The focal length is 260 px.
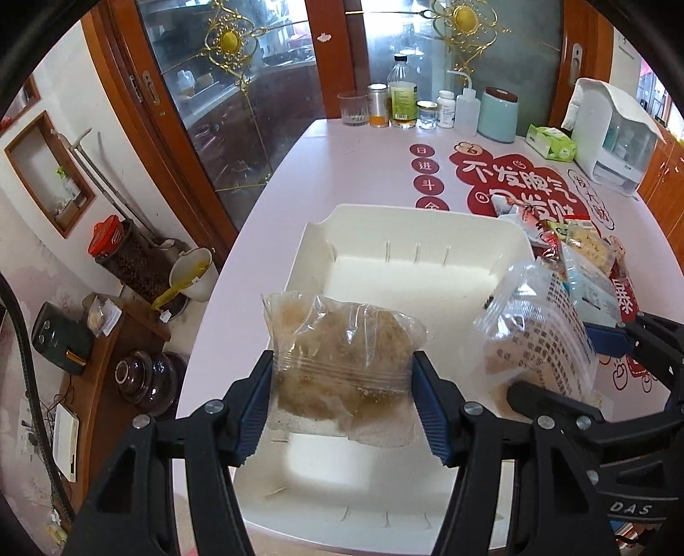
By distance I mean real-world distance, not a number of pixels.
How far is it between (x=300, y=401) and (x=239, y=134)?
37.69 inches

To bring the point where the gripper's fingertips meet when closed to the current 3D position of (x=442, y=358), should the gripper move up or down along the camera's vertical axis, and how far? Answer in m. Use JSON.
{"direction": "down", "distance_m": 0.039}

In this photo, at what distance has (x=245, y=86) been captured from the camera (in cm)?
59.8

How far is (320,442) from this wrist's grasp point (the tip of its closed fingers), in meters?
0.155

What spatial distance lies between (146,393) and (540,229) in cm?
122.1

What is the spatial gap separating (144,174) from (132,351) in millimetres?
790

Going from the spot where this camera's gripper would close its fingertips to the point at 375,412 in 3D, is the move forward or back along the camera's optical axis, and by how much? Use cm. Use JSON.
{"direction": "back", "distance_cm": 2.8}

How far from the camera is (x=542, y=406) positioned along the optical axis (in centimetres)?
8.4

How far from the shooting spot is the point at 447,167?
45.1cm

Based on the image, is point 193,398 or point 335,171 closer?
point 193,398

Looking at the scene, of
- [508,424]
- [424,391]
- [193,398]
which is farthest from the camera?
[193,398]

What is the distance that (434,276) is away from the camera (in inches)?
12.49

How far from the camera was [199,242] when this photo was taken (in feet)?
3.979

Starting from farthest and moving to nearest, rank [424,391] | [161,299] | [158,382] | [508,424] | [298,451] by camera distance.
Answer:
[161,299]
[158,382]
[298,451]
[424,391]
[508,424]

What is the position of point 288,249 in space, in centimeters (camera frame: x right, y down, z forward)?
(-7.5, -5.9, 37.7)

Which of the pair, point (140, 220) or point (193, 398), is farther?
point (140, 220)

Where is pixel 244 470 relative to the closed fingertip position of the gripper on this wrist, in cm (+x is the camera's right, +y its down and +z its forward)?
(-7.4, 10.5, 2.8)

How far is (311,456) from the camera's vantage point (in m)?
0.224

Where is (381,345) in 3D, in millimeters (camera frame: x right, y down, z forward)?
(17, 23, 107)

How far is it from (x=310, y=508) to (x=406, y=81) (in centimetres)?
78.2

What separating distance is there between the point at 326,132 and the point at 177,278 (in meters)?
1.059

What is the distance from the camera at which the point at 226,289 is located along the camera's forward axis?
353 millimetres

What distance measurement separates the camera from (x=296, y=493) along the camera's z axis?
0.661 feet

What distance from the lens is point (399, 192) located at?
1.376 ft

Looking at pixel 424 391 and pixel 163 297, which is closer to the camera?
pixel 424 391

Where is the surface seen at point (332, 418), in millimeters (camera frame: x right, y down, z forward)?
(-3, 49, 92)

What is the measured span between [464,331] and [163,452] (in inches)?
11.55
